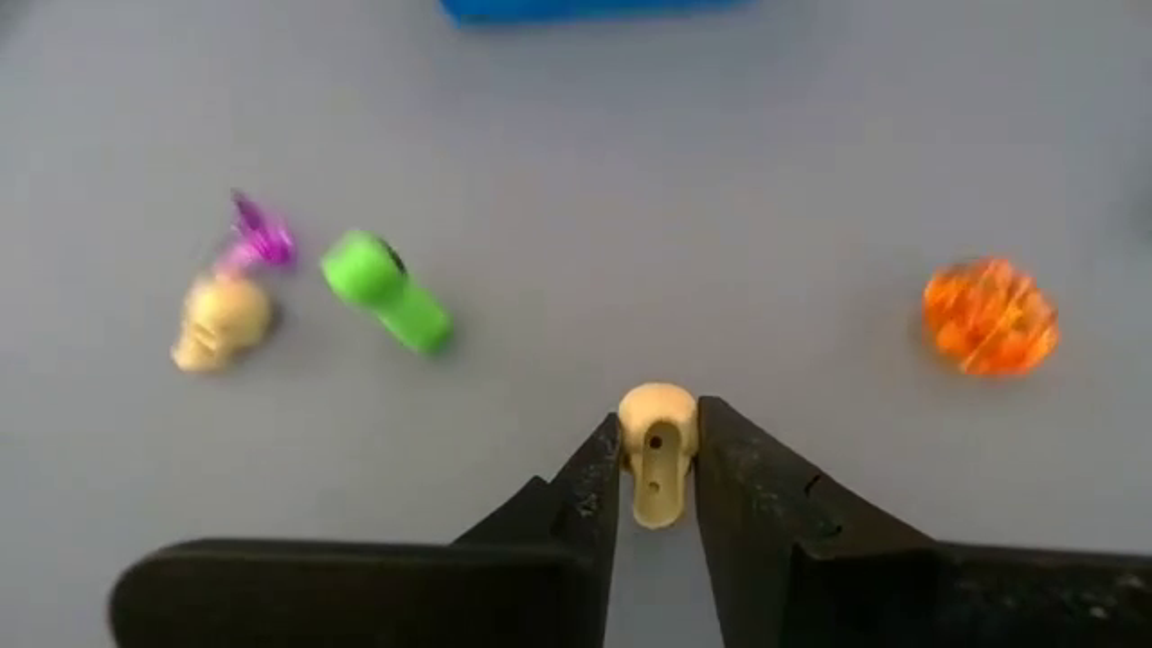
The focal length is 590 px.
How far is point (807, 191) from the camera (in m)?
0.132
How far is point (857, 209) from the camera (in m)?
0.129
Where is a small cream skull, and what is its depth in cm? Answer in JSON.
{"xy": [225, 303], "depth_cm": 12.9}
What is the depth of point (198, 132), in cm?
16.6
